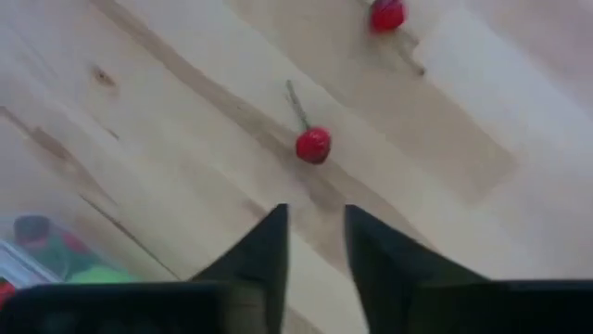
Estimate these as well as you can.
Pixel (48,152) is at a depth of 0.224 meters.
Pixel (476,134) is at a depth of 0.186 meters.
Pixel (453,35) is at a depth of 0.180 meters.
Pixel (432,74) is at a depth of 0.184 meters.
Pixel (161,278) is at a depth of 0.229 meters.
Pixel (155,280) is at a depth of 0.230 meters.
